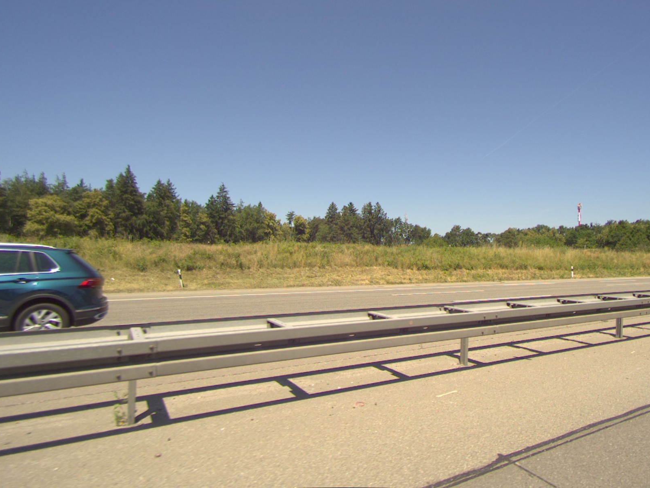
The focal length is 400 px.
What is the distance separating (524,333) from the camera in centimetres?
720

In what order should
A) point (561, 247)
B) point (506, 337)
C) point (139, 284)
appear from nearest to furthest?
point (506, 337), point (139, 284), point (561, 247)

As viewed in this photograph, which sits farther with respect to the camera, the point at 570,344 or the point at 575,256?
the point at 575,256

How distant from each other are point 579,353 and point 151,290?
23.9ft

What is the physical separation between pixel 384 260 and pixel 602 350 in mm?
24162

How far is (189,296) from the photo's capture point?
7.91 meters

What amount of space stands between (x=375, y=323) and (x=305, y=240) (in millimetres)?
24222

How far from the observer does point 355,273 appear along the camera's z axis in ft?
89.4

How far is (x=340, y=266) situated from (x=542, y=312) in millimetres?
22325

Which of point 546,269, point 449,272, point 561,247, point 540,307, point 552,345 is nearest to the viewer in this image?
point 540,307

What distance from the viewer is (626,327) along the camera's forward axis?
761 centimetres

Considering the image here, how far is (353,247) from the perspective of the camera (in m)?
30.4

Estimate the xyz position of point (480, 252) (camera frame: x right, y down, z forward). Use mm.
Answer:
(14426, 733, 36257)

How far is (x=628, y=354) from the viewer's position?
5.53 metres

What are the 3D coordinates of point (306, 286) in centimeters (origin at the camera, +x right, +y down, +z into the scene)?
(-95, 223, 2169)

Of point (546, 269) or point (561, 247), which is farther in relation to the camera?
point (561, 247)

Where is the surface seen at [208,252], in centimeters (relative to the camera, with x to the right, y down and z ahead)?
(-697, 48, 2456)

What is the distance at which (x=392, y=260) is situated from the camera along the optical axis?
30.3m

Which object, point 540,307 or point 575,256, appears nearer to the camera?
point 540,307

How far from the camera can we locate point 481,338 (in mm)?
6737

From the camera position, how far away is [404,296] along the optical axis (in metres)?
15.4

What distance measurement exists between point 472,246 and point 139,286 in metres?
34.4

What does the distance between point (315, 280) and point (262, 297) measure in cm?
994
